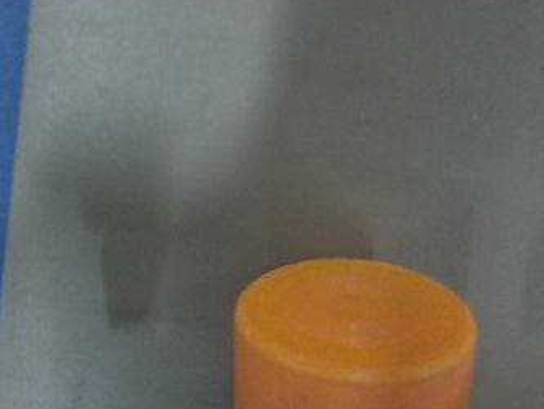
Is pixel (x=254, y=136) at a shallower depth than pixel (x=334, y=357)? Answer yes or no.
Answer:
no
